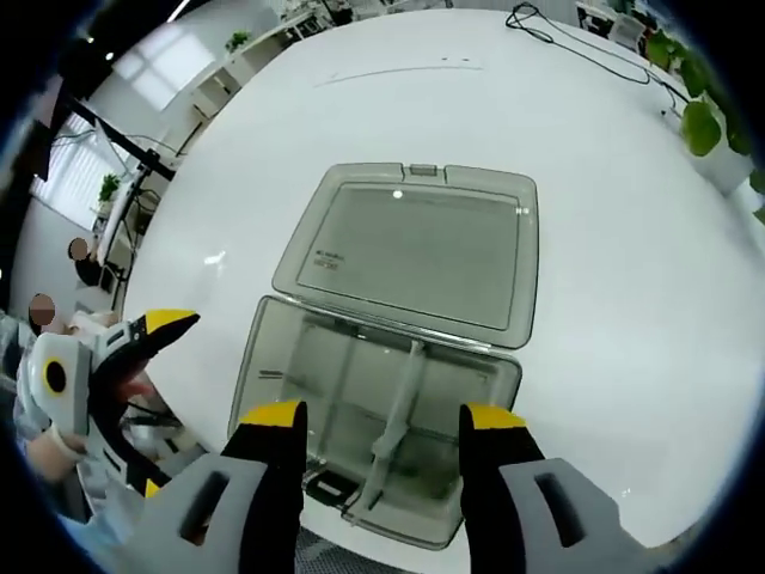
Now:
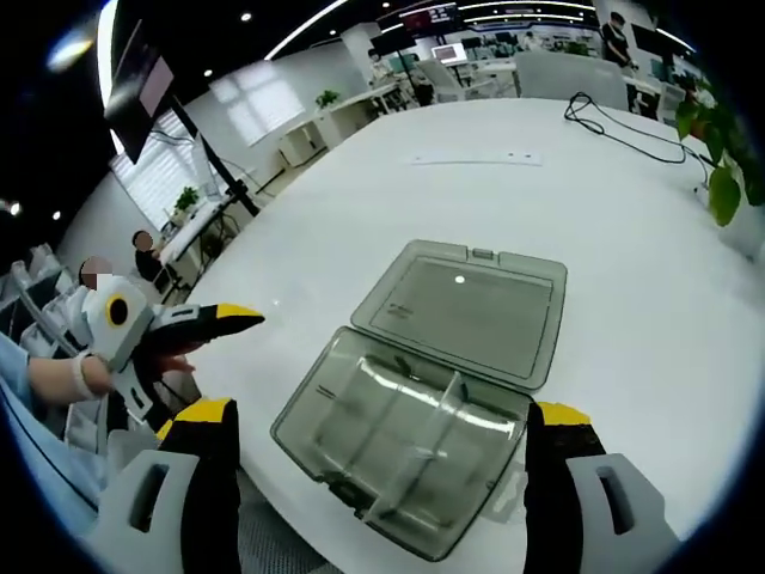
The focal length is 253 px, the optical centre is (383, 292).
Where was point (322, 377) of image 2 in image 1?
[260, 359]
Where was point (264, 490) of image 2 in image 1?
hidden
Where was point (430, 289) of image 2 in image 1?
[363, 225]
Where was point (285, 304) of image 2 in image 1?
[209, 273]
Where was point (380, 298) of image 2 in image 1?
[303, 247]
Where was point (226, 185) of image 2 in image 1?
[137, 161]
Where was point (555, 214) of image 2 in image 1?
[506, 119]
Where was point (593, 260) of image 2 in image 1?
[560, 171]
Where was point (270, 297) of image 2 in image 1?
[194, 269]
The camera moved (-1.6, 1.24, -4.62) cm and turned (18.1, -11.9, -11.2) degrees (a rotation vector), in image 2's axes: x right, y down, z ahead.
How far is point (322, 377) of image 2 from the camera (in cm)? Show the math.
In image 1: (260, 359)
Lens distortion: too large to triangulate
Estimated depth ≈ 19.9 cm
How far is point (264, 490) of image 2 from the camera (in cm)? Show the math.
In image 1: hidden, so can't triangulate
Estimated depth ≈ 17.4 cm
